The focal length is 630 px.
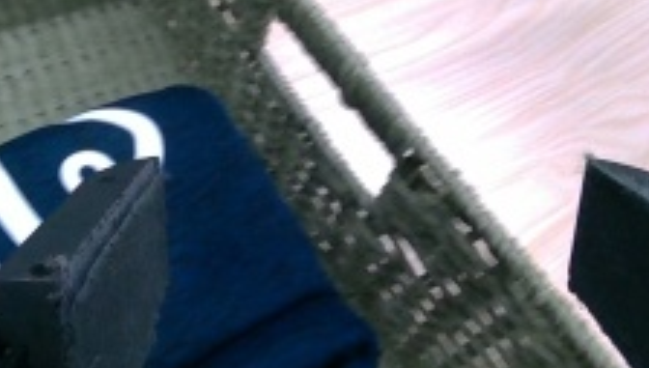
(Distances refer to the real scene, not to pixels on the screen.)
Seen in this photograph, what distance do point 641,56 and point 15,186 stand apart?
1.366ft

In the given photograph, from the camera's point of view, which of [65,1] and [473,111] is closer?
[65,1]

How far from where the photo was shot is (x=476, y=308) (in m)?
0.20

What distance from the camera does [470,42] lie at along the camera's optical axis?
0.41m

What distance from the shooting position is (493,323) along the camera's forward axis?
200 mm

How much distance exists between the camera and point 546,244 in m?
0.34

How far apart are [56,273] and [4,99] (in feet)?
0.89

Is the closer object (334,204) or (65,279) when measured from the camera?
(65,279)

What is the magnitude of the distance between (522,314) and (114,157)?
0.16 m

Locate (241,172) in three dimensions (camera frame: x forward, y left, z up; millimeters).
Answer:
(252, 33, 5)

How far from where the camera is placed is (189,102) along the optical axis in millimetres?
262

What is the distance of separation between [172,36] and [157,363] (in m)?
0.20

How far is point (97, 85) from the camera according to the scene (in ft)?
1.04

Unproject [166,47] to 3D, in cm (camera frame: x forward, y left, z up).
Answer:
(34.0, 8.6, 7.5)

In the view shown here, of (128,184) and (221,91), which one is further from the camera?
(221,91)

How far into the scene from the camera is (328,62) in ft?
0.70

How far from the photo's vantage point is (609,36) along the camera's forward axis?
45.1 centimetres
